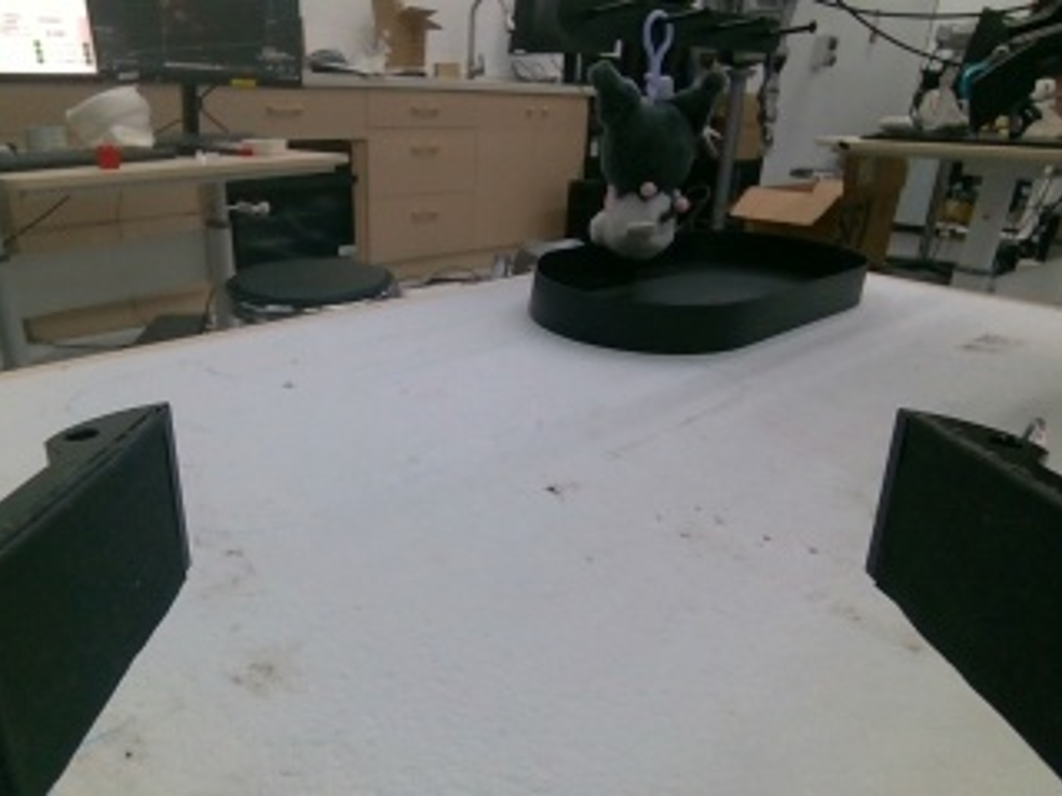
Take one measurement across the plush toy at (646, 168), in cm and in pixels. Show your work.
Actual size ≈ 11.2 cm
Edge pixels: (639, 258), (653, 99)
Size in pixels = √((653 − 639)² + (258 − 99)²) = 160 px
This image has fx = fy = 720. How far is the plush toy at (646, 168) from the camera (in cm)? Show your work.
Distance from the camera = focal length × actual size / size in pixels = 720 × 11.2 / 160 = 50.4 cm
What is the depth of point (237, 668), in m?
0.184
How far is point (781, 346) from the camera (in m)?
0.434
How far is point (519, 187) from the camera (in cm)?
325.4
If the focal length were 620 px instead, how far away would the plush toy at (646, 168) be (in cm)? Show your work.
Distance from the camera = focal length × actual size / size in pixels = 620 × 11.2 / 160 = 43.4 cm
